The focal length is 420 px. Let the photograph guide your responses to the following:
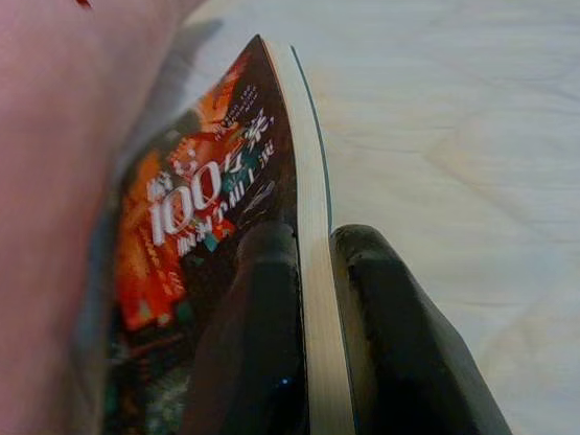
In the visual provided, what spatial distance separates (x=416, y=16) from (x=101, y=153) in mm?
252

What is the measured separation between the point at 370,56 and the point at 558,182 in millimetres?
144

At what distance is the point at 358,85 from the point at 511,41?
116mm

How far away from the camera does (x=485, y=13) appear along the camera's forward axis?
1.035 ft

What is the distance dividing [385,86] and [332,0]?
131 millimetres

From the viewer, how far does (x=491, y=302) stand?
0.165m

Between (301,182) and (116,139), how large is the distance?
0.151 meters

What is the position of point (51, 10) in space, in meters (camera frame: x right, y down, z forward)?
(-0.108, -0.093, 0.185)

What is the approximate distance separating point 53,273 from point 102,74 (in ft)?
0.348

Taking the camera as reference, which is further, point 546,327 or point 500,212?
point 500,212

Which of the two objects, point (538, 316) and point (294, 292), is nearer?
point (294, 292)

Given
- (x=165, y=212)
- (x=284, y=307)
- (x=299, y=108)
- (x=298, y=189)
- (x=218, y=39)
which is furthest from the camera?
(x=218, y=39)

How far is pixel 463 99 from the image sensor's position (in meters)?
0.249

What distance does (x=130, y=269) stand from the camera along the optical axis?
18.3 centimetres

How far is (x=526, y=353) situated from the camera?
152 mm

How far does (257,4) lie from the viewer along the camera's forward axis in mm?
348

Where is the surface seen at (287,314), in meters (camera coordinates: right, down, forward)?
(0.000, 0.015, 0.066)

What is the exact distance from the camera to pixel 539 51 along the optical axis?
0.910 ft

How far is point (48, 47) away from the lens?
0.178 metres

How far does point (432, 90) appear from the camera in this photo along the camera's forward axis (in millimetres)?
257

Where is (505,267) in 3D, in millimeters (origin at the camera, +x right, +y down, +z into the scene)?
(88, 20, 175)

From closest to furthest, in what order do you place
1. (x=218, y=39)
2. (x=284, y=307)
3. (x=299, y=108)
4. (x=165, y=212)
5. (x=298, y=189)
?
(x=284, y=307) → (x=298, y=189) → (x=299, y=108) → (x=165, y=212) → (x=218, y=39)

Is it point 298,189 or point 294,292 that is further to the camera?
point 298,189
